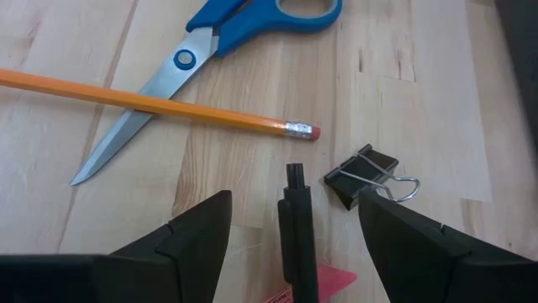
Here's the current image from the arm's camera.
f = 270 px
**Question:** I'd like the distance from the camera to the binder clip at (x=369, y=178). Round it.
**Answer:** about 14 cm

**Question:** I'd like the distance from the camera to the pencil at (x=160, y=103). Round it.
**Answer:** about 13 cm

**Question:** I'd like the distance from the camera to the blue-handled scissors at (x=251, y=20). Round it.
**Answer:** about 15 cm

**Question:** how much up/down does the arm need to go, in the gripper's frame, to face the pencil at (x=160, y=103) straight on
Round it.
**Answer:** up 3 cm

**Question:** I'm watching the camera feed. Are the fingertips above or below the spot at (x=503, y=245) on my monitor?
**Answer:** above

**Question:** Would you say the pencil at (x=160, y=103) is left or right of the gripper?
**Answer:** left

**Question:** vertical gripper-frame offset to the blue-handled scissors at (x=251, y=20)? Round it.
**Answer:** up 7 cm

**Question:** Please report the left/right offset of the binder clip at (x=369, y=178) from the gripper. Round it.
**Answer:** right 4 cm

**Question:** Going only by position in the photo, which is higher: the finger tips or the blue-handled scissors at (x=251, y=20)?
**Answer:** the blue-handled scissors at (x=251, y=20)

